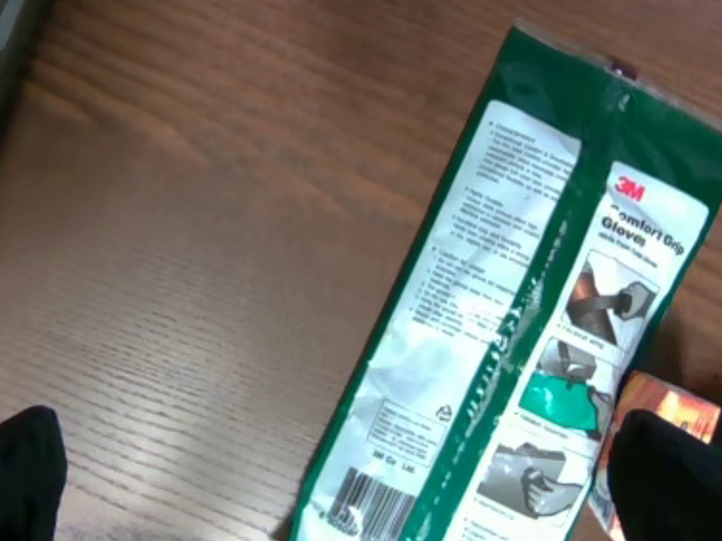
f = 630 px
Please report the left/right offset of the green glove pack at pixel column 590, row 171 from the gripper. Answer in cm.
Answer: 12.9 cm right, approximately.
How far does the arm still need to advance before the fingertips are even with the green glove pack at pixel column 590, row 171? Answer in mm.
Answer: I'd say 221 mm.
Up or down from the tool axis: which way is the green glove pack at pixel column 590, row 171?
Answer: Go down.
